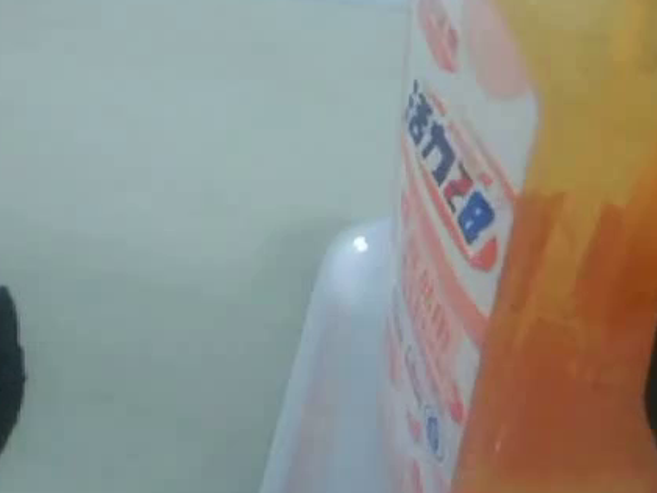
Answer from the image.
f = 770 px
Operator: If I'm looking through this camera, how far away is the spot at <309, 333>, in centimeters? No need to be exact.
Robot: 31
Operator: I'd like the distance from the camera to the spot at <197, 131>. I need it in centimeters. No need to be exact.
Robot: 40
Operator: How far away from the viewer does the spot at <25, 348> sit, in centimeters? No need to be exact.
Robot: 30
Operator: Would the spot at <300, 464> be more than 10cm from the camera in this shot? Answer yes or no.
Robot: Yes
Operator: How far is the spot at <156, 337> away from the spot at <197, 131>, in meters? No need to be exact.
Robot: 0.13
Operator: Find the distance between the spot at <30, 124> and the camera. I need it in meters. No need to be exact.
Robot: 0.40
